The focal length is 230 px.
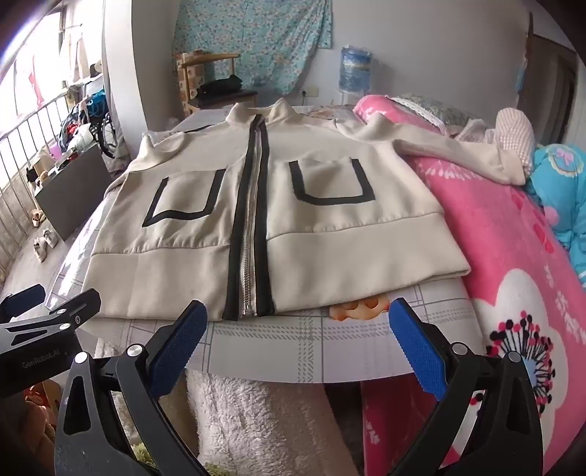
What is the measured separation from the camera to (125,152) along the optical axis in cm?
127.7

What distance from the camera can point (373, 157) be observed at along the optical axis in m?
0.366

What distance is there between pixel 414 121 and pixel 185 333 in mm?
704

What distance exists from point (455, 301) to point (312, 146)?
14.09 inches

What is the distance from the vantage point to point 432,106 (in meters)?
0.568

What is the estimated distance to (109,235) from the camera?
0.789 ft

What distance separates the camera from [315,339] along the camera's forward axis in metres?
0.191

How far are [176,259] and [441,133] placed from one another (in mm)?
709

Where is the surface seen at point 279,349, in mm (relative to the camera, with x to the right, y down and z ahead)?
(-17, 98, 184)

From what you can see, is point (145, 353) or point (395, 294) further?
point (395, 294)

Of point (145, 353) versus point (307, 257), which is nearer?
point (145, 353)

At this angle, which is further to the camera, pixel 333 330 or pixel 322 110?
pixel 322 110

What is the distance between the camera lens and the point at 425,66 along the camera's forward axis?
1.345 m

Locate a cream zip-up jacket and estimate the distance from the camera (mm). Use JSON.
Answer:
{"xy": [300, 220], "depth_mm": 265}

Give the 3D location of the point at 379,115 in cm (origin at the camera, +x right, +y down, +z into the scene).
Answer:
(19.2, -29.8, 45.6)

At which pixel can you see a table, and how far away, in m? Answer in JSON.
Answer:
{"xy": [293, 348], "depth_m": 0.184}

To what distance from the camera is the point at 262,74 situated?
4.849ft

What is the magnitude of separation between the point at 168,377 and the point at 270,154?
0.387 metres

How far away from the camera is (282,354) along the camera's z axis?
181mm
